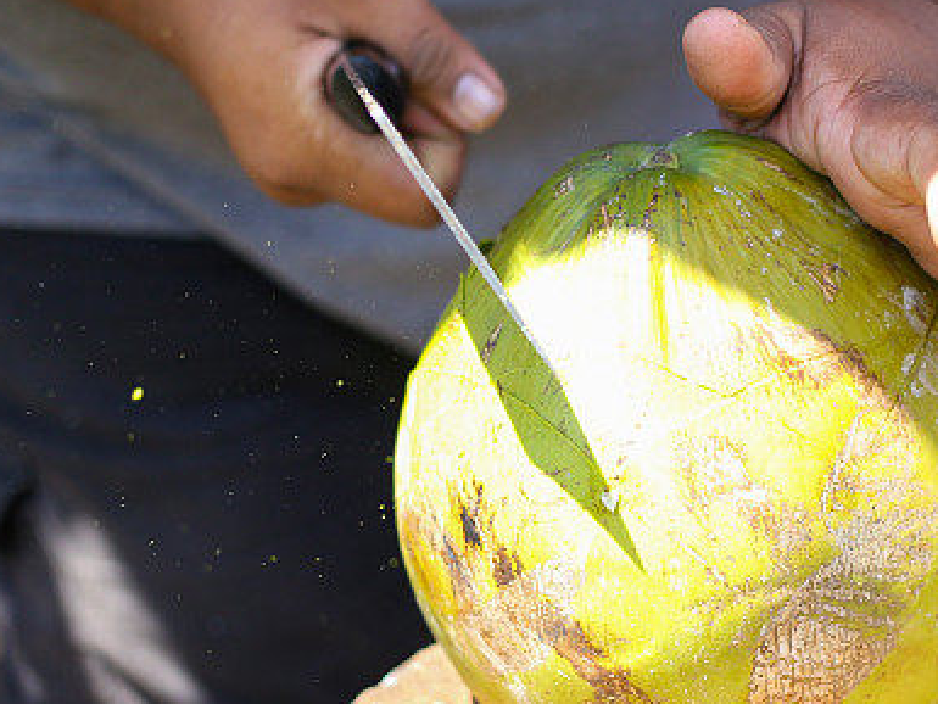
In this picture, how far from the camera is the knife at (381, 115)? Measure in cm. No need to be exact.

73 centimeters

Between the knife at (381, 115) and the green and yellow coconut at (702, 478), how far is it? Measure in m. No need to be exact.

0.15 meters

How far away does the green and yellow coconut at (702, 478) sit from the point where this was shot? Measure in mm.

679 millimeters

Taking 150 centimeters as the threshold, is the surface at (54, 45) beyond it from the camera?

no

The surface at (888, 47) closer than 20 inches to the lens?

no

